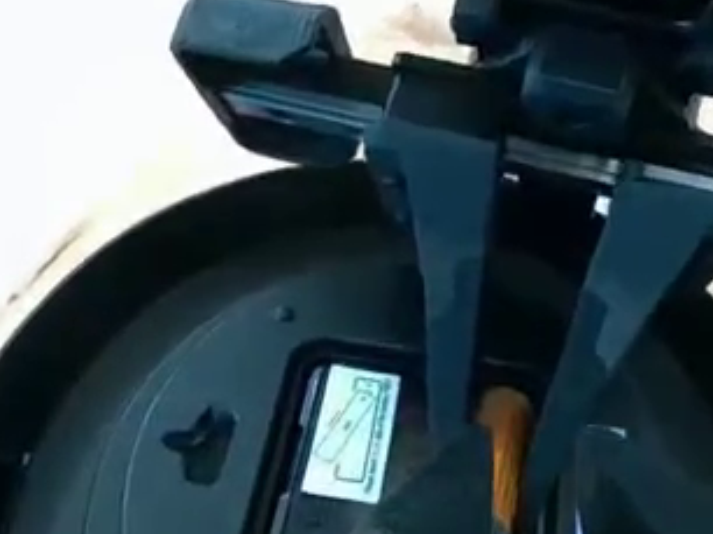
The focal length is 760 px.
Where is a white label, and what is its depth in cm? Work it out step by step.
Location: (359, 392)
Endpoints: (339, 497), (364, 371)
Span in pixels = √((364 - 339)² + (497 - 371)²) = 128 px
Real span ≈ 3.1 cm
Depth = focal length · real span / span in pixels = 760 · 3.1 / 128 = 18.4 cm
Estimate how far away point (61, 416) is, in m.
0.179
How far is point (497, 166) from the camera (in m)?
0.158
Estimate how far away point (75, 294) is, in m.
0.183
